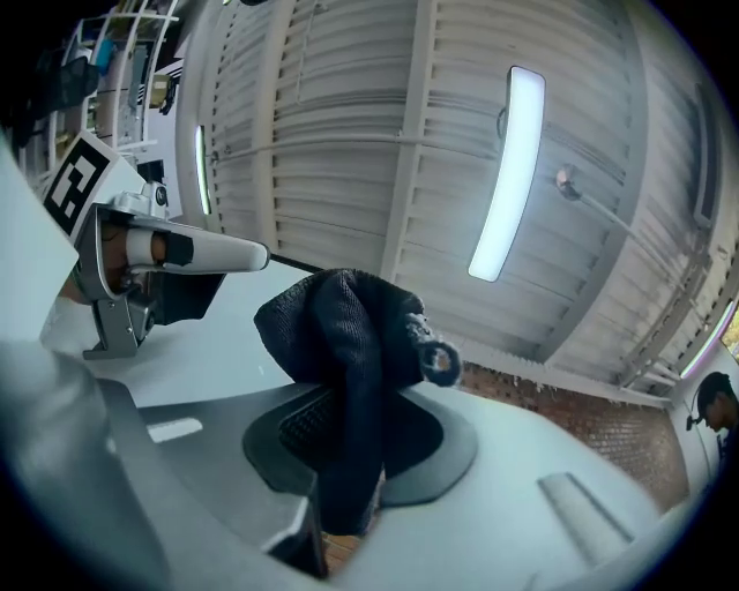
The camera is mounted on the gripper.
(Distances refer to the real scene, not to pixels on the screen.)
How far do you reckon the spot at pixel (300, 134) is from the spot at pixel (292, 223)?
32.7 in.

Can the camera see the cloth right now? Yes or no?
Yes.

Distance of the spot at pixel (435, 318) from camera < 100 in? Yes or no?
Yes.

